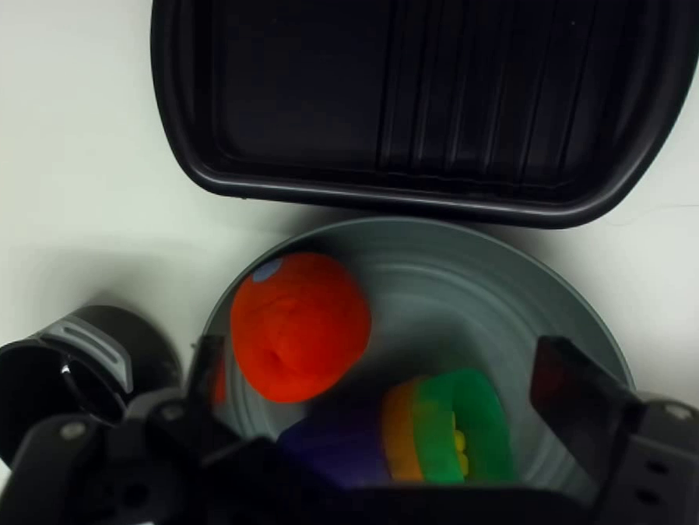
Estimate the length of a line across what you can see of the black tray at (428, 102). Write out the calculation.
True size ≈ 25.0 cm
Edges: (159, 114), (679, 114)
Apparent size = 679 − 159 = 520 px
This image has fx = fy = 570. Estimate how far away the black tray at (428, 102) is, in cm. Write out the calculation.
Distance from the camera = focal length × true size / apparent size = 570 × 25.0 / 520 = 27.4 cm
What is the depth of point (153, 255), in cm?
39.3
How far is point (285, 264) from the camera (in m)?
0.31
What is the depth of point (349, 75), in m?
0.31
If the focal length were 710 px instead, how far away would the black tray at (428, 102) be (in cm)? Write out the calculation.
Distance from the camera = focal length × true size / apparent size = 710 × 25.0 / 520 = 34.1 cm
